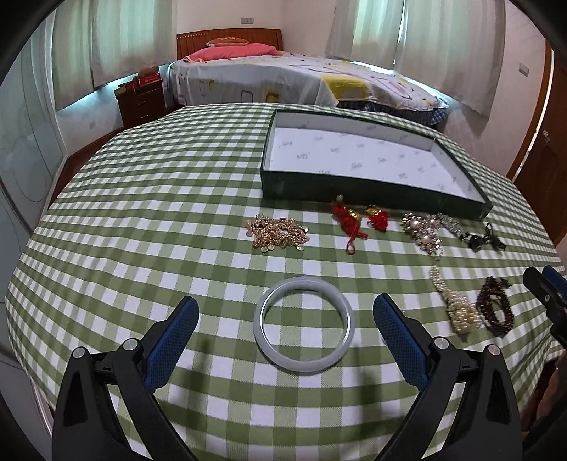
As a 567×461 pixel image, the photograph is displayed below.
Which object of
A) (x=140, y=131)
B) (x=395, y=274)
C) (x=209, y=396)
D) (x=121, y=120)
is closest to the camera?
(x=209, y=396)

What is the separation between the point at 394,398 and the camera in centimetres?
10.6

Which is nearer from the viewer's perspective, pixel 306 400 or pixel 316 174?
pixel 306 400

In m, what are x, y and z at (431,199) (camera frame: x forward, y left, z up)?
(0.212, -0.170, 0.044)

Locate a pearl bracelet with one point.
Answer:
[457,308]

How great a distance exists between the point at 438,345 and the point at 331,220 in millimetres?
163

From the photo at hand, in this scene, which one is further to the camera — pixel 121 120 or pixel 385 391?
pixel 121 120

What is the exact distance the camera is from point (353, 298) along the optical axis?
0.159 meters

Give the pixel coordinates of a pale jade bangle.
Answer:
[304,324]

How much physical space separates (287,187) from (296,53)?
281.0 cm

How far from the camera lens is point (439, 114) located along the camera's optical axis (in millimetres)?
1096

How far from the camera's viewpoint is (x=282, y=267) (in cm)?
17.5

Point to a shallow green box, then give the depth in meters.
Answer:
(375, 193), 0.212 meters

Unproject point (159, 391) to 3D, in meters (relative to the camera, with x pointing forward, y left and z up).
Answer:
(0.100, 0.087, -0.105)

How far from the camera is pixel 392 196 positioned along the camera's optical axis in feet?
0.704

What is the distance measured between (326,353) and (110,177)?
14.85 inches

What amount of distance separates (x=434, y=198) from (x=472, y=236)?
76mm

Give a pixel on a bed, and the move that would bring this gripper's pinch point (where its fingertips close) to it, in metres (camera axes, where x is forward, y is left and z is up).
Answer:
(283, 78), offset (0.474, 0.011, 0.585)

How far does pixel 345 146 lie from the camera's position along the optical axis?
1.051 feet

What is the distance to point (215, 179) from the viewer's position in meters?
0.247

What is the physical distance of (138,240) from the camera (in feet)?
0.595
